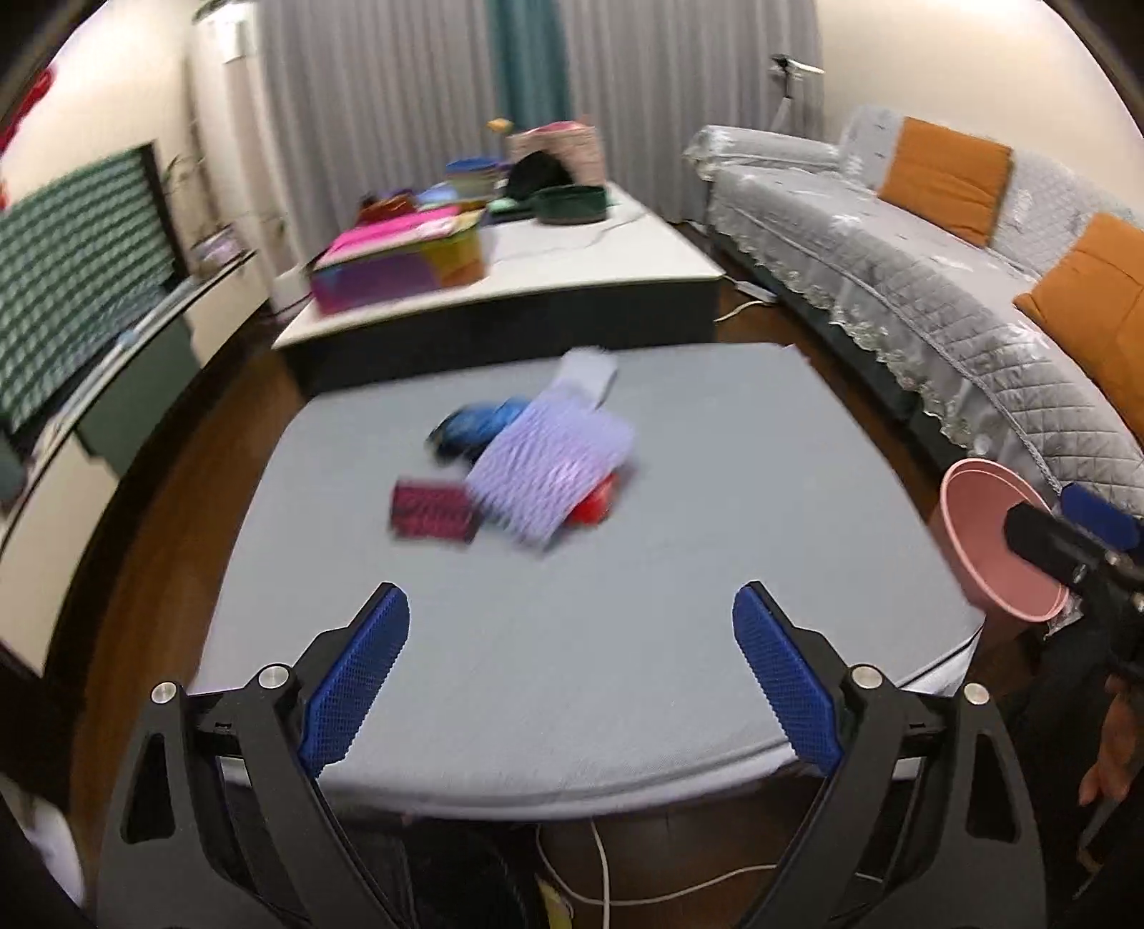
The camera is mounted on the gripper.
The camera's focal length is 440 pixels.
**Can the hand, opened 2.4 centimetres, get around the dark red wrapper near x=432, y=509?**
No

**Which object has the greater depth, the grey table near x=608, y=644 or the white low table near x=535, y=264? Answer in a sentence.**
That would be the white low table.

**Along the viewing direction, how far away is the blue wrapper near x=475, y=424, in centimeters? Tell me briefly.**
Approximately 38.0 centimetres.

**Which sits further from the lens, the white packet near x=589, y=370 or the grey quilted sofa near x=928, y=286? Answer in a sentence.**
It would be the grey quilted sofa.

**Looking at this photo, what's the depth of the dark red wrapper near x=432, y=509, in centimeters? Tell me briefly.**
About 36.0 centimetres.

